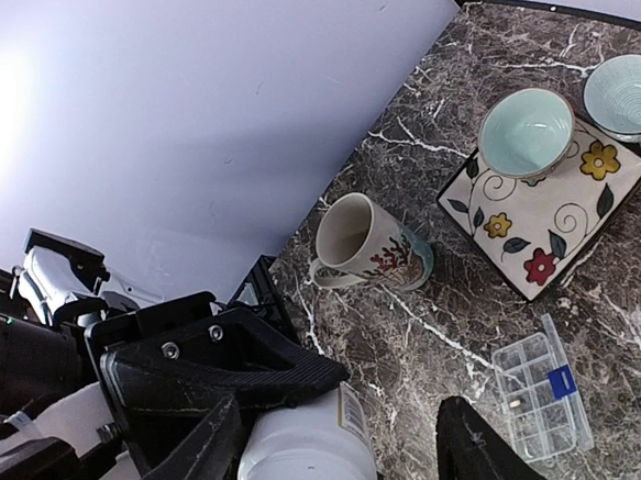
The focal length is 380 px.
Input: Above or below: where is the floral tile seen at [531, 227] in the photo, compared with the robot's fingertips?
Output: above
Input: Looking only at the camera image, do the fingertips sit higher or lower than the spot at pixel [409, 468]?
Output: higher
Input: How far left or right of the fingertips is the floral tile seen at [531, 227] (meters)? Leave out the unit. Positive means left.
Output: -0.217
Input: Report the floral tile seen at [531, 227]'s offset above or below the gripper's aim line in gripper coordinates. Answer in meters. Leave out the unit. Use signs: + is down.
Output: 0.085
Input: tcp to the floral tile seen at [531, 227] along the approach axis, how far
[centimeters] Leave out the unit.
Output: 29.5
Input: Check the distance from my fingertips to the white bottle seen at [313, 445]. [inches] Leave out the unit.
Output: 0.7
